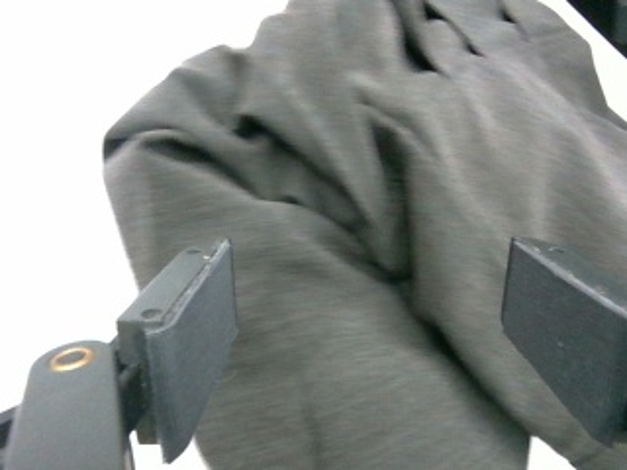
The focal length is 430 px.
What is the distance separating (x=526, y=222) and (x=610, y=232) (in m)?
0.038

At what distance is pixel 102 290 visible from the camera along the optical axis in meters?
0.168

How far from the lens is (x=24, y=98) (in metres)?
0.192

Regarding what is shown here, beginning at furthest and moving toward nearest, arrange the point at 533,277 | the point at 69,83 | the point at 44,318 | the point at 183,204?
1. the point at 69,83
2. the point at 44,318
3. the point at 183,204
4. the point at 533,277

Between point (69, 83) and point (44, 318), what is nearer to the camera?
point (44, 318)

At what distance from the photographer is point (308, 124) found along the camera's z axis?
14.2 centimetres

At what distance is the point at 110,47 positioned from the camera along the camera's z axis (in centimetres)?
21.8

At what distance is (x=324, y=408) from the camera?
115 mm

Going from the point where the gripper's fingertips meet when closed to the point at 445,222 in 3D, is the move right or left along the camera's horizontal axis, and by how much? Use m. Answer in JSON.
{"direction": "right", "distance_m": 0.030}

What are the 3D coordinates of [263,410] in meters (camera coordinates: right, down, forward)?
(-0.013, 0.047, 0.115)

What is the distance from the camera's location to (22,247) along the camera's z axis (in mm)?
166

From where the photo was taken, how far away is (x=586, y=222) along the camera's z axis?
173 millimetres

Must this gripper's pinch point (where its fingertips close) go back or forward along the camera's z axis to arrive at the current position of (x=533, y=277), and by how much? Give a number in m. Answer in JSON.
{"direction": "back", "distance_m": 0.030}

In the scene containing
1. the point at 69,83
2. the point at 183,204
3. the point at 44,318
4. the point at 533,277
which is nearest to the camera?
the point at 533,277

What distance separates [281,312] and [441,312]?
0.181ft

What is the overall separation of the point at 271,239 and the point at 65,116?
0.432ft

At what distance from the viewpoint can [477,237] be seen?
14.6cm

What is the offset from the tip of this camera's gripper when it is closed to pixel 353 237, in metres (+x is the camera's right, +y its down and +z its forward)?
(-0.002, -0.007, 0.031)

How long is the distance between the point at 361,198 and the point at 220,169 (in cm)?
4.6

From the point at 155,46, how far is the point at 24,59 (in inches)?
2.34

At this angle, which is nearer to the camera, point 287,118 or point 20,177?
point 287,118

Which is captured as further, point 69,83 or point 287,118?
point 69,83

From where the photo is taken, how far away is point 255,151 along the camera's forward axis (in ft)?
0.450

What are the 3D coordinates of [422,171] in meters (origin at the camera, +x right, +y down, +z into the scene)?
(0.040, -0.023, 0.153)

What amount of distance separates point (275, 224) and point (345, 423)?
2.34 inches

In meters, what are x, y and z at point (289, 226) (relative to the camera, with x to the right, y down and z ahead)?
(-0.007, -0.003, 0.128)

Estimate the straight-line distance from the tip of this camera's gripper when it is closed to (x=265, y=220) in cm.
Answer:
3.5
